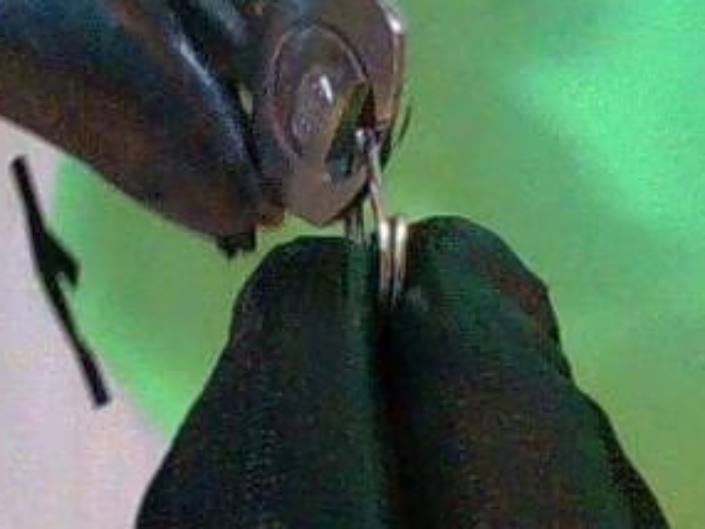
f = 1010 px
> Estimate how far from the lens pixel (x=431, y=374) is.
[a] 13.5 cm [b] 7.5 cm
[b]
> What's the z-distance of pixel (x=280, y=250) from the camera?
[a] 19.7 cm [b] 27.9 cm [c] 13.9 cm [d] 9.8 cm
[d]
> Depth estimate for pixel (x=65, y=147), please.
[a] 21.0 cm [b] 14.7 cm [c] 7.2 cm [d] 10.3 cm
[d]
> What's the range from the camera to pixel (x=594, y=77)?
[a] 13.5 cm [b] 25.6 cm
[b]
